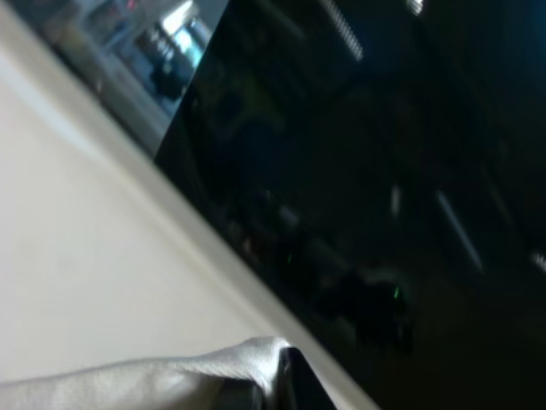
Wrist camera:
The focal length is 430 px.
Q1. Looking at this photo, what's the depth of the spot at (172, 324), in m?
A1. About 0.387 m.

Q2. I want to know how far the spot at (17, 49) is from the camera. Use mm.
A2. Maybe 317 mm.

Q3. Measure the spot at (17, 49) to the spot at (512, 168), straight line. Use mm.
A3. ~744 mm

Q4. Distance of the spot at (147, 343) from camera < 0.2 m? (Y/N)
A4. N

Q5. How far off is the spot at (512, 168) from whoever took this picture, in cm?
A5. 74.6 cm or so.

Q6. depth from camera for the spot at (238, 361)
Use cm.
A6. Approximately 8.3 cm.

